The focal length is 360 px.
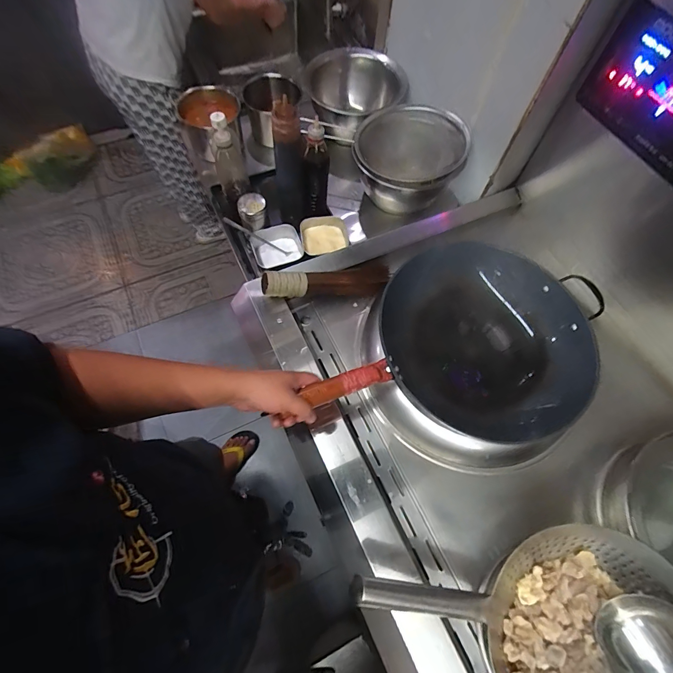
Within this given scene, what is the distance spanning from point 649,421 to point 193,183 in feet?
4.96

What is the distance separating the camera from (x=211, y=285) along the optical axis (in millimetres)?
1658

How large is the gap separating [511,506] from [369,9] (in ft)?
4.46

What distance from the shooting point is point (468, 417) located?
0.62 m

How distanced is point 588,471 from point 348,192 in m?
0.83

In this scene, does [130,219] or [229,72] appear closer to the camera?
[229,72]

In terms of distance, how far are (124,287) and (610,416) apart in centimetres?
170.8

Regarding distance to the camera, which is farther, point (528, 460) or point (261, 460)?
point (261, 460)

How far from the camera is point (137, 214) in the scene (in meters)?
1.70

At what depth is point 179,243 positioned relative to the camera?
1671 millimetres

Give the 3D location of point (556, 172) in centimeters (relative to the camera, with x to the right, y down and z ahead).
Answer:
(53.0, -39.5, 87.8)

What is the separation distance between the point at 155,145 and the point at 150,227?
58.0cm

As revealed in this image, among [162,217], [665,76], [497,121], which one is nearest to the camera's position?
[665,76]

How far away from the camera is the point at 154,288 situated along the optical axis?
1.60 meters

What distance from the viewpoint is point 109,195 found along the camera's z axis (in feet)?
5.52

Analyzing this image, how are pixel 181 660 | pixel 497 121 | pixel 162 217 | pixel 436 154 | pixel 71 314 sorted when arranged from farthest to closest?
pixel 162 217 → pixel 71 314 → pixel 436 154 → pixel 497 121 → pixel 181 660

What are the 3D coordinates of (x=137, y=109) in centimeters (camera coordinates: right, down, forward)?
(-55.5, -63.6, 102.0)

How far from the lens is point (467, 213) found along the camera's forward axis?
847mm

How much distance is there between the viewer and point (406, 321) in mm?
653

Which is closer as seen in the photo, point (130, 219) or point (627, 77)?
point (627, 77)

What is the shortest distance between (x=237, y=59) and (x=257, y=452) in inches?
56.52

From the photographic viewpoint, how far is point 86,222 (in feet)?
5.33

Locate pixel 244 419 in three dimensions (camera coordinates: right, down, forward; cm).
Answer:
(-35.8, 32.3, 141.9)
